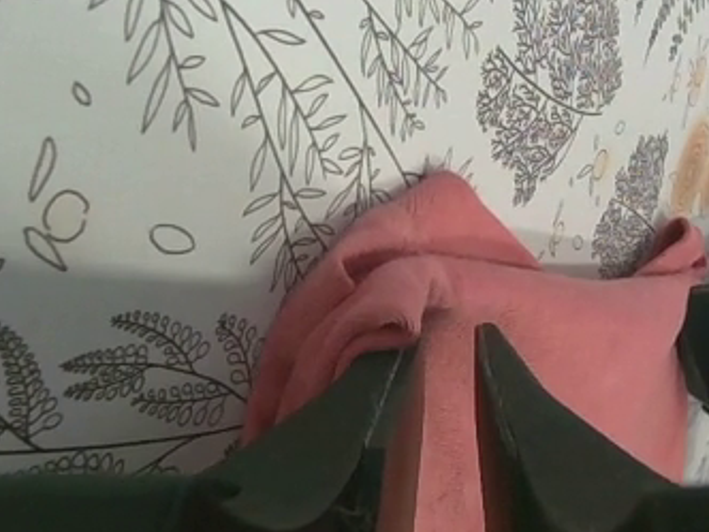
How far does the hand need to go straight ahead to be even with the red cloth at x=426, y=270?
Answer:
around 0.5 cm
